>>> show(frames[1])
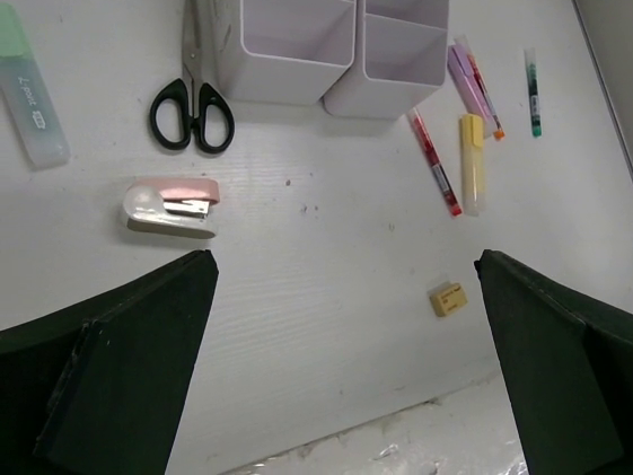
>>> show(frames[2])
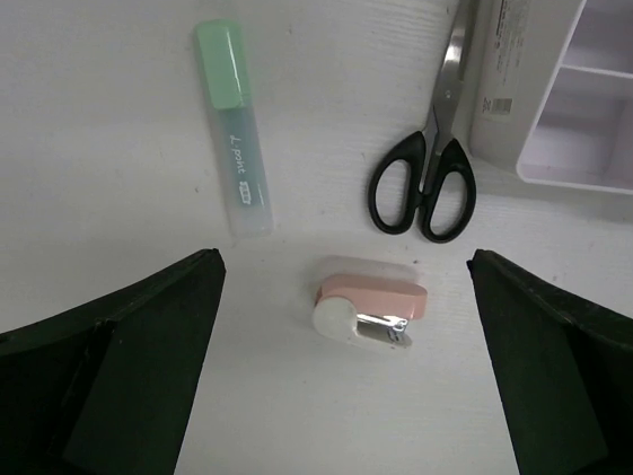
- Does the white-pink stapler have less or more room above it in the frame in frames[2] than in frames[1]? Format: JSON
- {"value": "more"}
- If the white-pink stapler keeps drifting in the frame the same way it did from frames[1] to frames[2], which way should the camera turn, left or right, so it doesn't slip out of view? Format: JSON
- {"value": "right"}
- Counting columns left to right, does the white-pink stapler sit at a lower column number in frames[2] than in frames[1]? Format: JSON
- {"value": "no"}
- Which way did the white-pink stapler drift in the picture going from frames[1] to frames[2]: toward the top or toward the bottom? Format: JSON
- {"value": "toward the bottom"}
